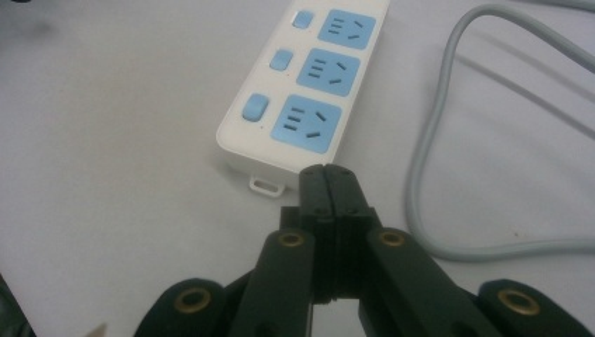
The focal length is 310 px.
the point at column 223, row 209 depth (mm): 186
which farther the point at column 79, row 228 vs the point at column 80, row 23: point at column 80, row 23
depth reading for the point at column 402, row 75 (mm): 230
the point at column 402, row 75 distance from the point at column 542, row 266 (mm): 151
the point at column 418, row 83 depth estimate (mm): 226
